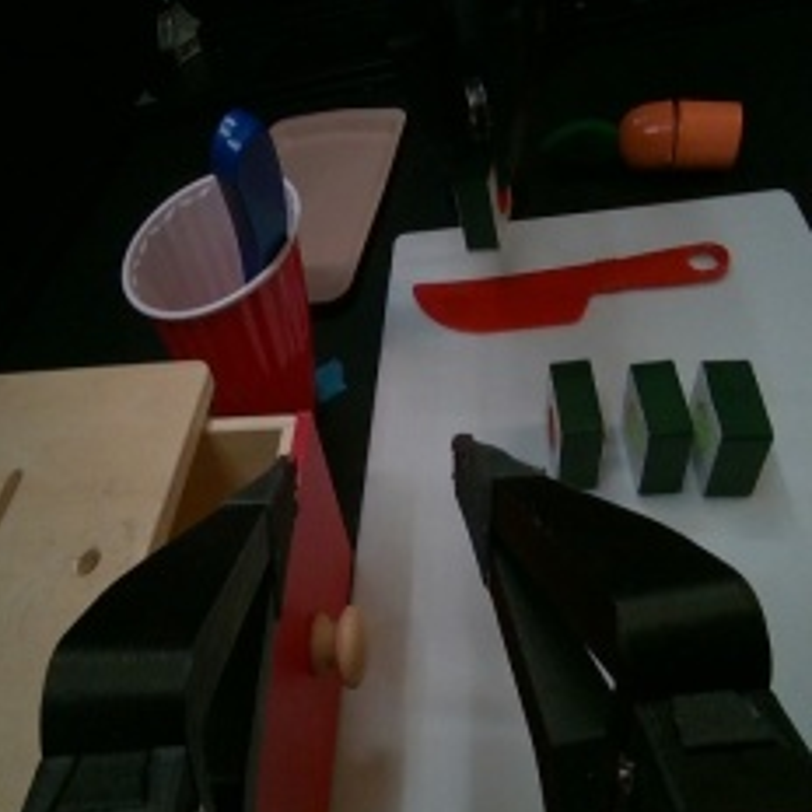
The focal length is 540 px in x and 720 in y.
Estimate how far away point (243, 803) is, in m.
0.097
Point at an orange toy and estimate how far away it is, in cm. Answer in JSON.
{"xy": [677, 127], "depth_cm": 35.9}
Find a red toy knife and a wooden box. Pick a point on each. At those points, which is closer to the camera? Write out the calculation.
Red toy knife: pixel (565, 285), depth ≈ 33.9 cm
Wooden box: pixel (57, 512), depth ≈ 20.1 cm
Depths: 20.1 < 33.9
Closer to the camera: wooden box
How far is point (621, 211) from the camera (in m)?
0.365
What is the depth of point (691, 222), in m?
0.343
